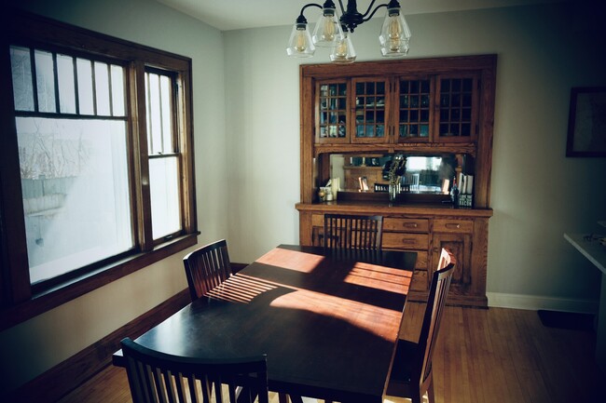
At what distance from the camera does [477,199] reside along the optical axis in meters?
4.23

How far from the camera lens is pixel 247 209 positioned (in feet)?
16.2

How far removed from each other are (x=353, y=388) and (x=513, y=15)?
380 centimetres

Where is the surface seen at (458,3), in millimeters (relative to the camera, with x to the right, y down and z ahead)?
(1334, -1707, 3879)

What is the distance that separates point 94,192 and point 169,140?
3.39ft

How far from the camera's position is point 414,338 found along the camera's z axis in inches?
140

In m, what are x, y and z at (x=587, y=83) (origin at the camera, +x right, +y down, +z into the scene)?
(2.47, -1.03, 3.92)

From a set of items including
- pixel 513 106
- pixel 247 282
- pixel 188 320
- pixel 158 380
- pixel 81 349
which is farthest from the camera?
pixel 513 106

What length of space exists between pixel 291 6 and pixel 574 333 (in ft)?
11.7

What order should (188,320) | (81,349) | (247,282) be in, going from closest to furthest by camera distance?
(188,320) < (247,282) < (81,349)

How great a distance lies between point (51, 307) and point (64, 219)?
1.87 ft

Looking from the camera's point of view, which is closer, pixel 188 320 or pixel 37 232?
pixel 188 320

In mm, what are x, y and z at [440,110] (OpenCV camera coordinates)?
(1296, -861, 4254)

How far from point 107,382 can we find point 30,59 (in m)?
2.07

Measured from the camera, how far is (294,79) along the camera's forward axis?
462 centimetres

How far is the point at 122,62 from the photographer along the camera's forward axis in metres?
3.36

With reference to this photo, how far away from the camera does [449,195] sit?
4.61m

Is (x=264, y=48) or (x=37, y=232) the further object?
(x=264, y=48)

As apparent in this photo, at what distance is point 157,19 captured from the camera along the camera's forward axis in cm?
368

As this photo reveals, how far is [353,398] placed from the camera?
1463 millimetres

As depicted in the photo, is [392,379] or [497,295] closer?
[392,379]

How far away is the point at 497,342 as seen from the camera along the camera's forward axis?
3.51m

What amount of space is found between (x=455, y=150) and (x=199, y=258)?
278 centimetres
